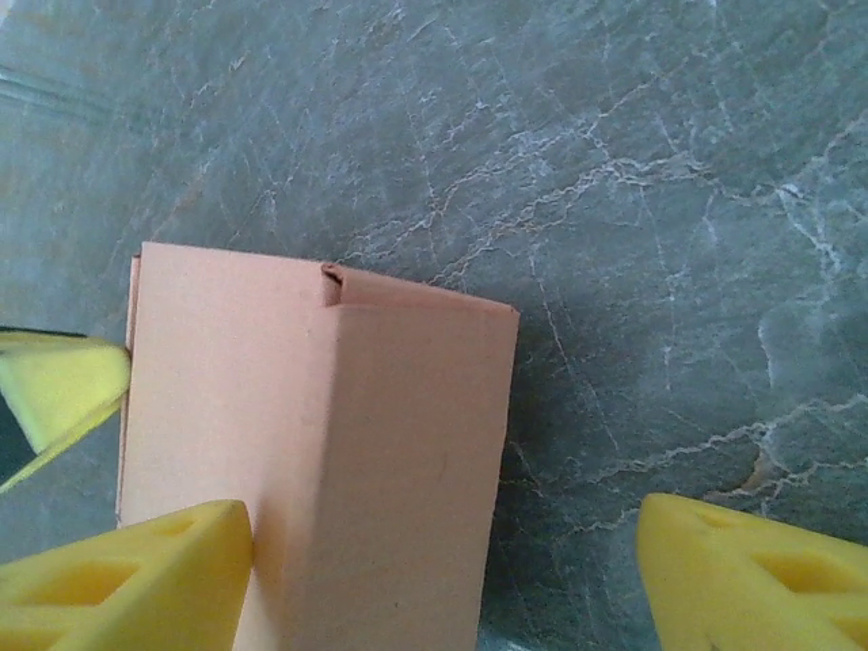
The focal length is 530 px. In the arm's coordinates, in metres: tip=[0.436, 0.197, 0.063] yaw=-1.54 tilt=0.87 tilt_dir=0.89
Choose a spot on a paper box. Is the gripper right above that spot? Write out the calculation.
Paper box: pixel (339, 434)
Going straight down, the gripper lands at: (461, 513)
Error right in the image ≈ -0.004 m
Error up in the image ≈ 0.017 m
Image right, in the arm's axes = (cos(yaw), sin(yaw)) = (cos(-1.54), sin(-1.54)) = (0.031, -1.000)
Image up, in the arm's axes = (-sin(yaw), cos(yaw)) = (1.000, 0.031)
Move = error right × image right + error up × image up = -0.004 × (0.031, -1.000) + 0.017 × (1.000, 0.031) = (0.017, 0.005) m
Target = tip + move = (0.436, 0.197) + (0.017, 0.005) = (0.453, 0.202) m
Distance to move = √(0.017² + 0.005²) = 0.018 m
Lined up (within 0.02 m)? 0.018 < 0.02, so yes
